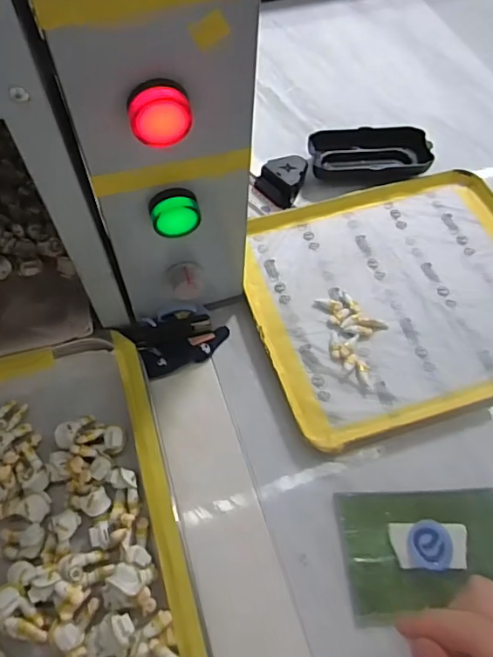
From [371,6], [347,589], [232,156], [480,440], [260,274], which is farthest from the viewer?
[371,6]

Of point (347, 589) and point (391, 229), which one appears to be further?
point (391, 229)

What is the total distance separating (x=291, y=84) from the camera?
53.7 cm

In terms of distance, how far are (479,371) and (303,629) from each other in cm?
21.1

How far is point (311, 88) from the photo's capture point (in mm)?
536

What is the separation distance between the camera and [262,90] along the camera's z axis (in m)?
0.543

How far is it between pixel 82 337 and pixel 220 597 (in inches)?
7.60

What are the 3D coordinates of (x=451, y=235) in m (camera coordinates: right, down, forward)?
(0.177, -0.084, 0.450)

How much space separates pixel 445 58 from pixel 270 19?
0.207 meters

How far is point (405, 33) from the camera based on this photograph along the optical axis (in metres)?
0.583

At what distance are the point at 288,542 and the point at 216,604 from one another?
0.057 meters

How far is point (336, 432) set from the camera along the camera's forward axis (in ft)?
1.220

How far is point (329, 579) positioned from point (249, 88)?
0.287m

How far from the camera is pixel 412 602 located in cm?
32.8

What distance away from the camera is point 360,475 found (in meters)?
0.364

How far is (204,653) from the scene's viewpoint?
0.977 ft

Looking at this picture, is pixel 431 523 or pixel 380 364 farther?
pixel 380 364

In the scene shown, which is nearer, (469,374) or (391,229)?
(469,374)

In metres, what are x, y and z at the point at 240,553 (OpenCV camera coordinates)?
(-0.005, 0.140, 0.345)

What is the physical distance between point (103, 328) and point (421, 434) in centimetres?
23.9

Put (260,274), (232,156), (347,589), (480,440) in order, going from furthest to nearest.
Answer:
(260,274), (480,440), (347,589), (232,156)

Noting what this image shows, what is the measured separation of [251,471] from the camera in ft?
1.189

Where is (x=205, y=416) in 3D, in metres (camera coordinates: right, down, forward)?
(-0.031, 0.061, 0.381)
